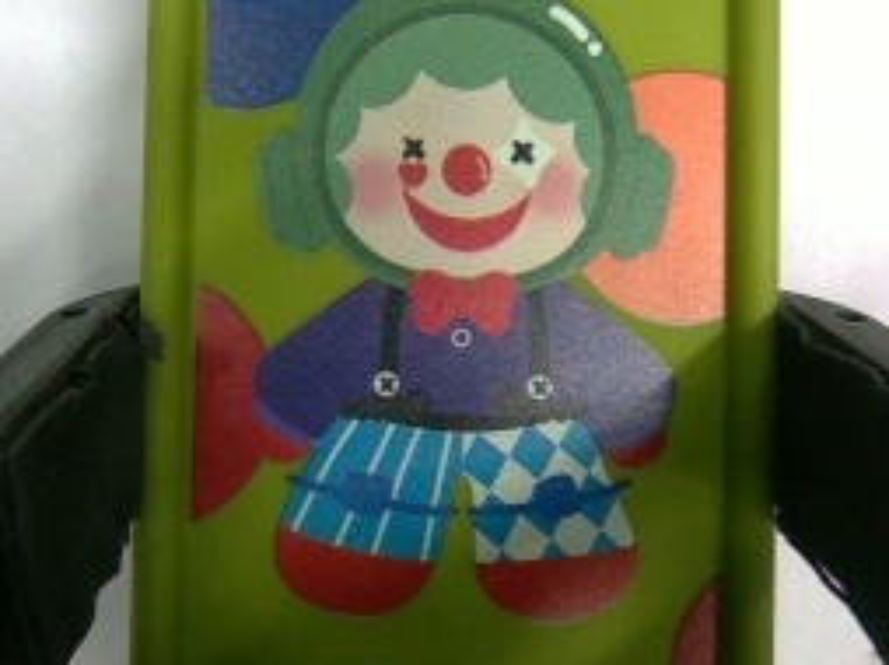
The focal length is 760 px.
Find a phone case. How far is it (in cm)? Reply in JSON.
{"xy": [456, 530], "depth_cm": 8.3}
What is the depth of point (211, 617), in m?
0.083
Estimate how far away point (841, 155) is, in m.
0.117
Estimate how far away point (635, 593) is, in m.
0.082
